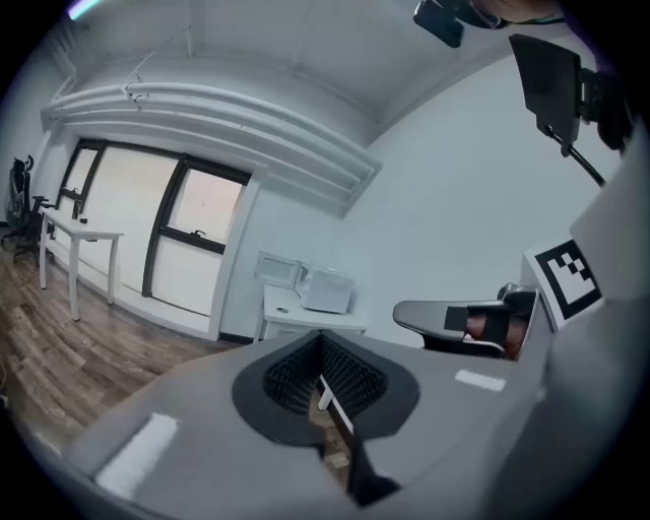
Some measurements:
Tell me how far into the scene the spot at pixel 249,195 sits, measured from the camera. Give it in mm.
1274 millimetres
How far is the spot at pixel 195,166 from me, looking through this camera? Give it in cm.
126.0 centimetres
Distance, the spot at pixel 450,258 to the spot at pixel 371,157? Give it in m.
1.049 metres
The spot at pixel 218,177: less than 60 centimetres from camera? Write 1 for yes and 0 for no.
0
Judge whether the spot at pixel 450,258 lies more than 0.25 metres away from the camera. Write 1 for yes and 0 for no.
1
